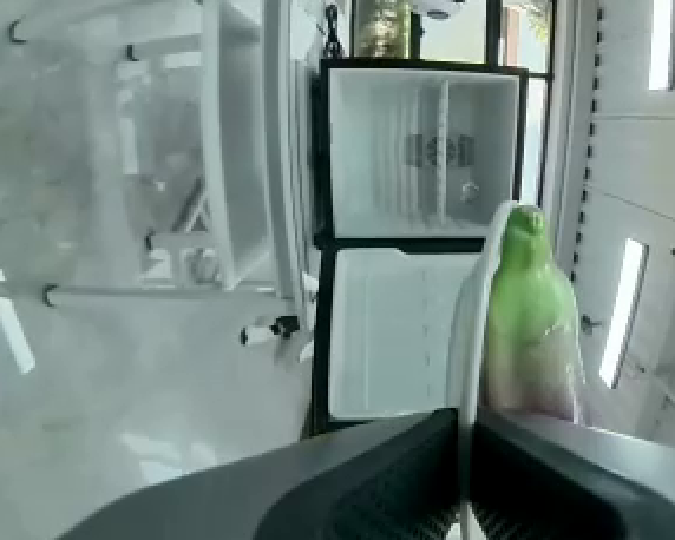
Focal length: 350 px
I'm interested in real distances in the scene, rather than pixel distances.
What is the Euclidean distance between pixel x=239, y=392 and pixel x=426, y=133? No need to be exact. roughly 180 cm
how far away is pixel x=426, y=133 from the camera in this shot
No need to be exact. roughly 89 cm
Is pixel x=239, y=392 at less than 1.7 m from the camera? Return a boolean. false
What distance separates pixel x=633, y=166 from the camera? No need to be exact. roughly 208 cm
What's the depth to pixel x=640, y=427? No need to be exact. roughly 196 cm
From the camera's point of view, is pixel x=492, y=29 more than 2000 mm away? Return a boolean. true
